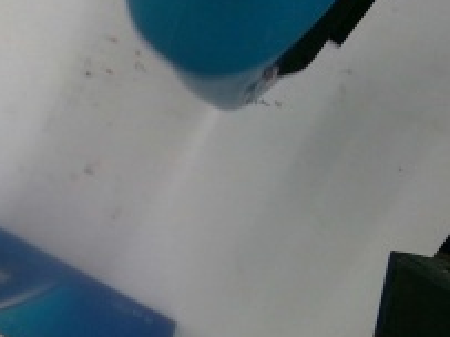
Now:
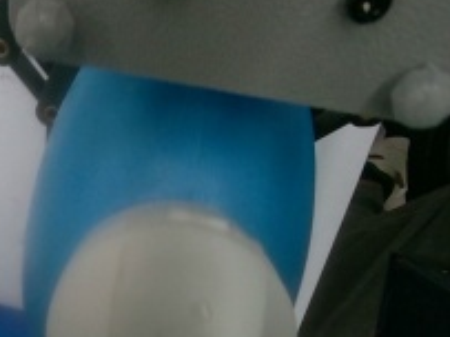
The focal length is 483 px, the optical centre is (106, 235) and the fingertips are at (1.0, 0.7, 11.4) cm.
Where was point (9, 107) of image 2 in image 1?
[136, 92]
